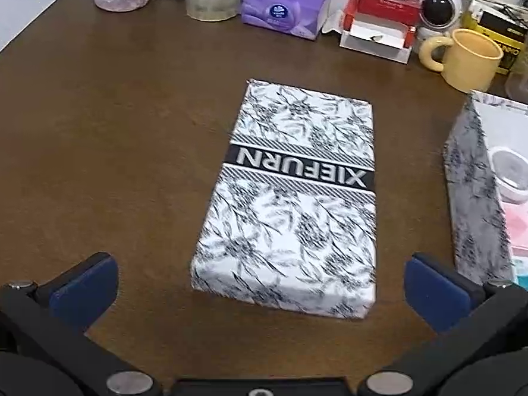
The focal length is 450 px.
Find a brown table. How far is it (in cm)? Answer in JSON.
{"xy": [59, 137], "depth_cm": 49.1}
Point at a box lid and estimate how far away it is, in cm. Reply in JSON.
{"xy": [297, 202], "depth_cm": 41.1}
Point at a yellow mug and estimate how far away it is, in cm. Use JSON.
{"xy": [470, 59], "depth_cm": 61.6}
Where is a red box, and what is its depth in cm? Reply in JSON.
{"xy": [383, 6], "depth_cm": 65.1}
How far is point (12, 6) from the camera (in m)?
0.864
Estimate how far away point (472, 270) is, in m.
0.370
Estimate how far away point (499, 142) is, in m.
0.509
